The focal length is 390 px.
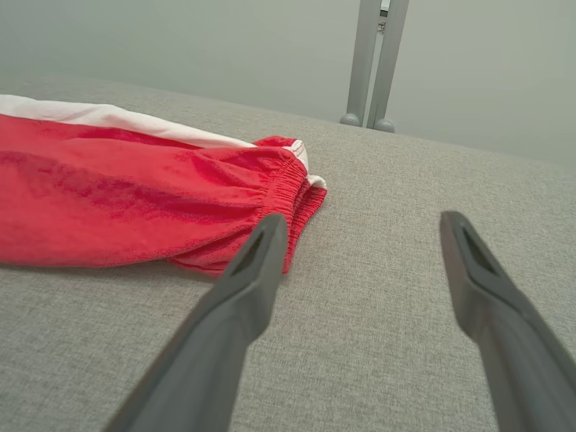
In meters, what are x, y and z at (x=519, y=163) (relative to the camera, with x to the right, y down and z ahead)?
(0.252, -0.056, 0.387)

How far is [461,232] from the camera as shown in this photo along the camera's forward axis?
91 mm

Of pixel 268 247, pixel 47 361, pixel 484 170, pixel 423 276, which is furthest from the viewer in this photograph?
pixel 484 170

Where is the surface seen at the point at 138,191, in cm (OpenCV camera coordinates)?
(-8.6, -1.5, 24.0)

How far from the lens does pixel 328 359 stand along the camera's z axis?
0.205 metres

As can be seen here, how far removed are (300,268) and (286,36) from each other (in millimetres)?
562

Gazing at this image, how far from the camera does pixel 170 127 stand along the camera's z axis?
297mm

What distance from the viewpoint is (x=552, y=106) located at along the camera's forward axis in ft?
2.011

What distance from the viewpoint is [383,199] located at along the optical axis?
0.308 m

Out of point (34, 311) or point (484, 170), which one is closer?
point (34, 311)

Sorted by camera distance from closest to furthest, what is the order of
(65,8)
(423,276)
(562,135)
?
(423,276) < (562,135) < (65,8)

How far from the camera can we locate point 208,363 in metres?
0.071

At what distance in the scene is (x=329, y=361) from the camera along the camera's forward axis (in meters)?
0.204

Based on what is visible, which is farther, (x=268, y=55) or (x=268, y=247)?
(x=268, y=55)

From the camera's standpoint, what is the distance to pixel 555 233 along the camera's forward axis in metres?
0.291

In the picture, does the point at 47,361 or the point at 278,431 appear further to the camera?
the point at 47,361

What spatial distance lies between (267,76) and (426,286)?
0.601 m

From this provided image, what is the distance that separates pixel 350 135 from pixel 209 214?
0.229 m

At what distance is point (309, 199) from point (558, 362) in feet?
0.754

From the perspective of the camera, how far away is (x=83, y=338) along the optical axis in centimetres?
21.5

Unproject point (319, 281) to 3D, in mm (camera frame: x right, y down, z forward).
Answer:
(20, 41, 242)

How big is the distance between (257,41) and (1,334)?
0.623 m

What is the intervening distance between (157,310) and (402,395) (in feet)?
0.450
